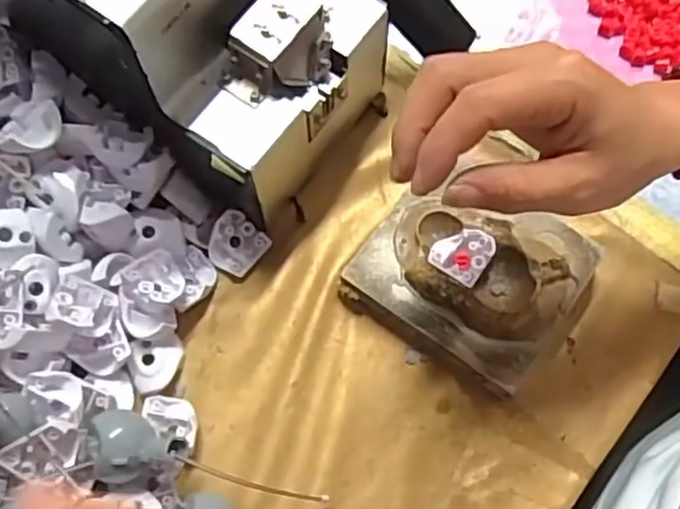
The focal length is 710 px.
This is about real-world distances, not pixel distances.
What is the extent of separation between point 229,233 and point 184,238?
2.5 cm

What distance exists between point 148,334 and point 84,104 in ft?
0.43

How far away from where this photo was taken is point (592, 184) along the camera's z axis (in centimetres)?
27.1

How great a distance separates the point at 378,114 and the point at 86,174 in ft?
0.59

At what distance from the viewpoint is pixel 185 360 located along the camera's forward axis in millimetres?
406

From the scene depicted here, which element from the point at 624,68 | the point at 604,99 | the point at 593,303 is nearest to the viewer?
the point at 604,99

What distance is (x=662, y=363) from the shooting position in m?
0.40

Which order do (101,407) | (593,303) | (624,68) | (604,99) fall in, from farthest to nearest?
(624,68), (593,303), (101,407), (604,99)

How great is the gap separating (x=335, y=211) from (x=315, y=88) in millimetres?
82

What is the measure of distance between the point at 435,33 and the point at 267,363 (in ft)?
0.73

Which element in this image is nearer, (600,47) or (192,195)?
(192,195)

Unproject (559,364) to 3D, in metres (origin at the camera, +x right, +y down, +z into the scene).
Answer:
(0.128, 0.065, 0.400)

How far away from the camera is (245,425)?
389mm

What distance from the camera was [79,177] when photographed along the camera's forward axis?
0.40 meters

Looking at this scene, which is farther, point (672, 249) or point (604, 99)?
point (672, 249)

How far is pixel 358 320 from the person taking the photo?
0.41 m

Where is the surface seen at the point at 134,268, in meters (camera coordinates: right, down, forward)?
(-0.112, 0.009, 0.398)

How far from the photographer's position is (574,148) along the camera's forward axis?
10.73 inches

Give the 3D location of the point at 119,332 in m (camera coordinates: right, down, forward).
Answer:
(-0.119, 0.044, 0.389)

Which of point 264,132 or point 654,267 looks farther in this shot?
point 654,267

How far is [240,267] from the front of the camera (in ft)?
1.38

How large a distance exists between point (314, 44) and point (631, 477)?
0.30m

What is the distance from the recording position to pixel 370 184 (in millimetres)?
442
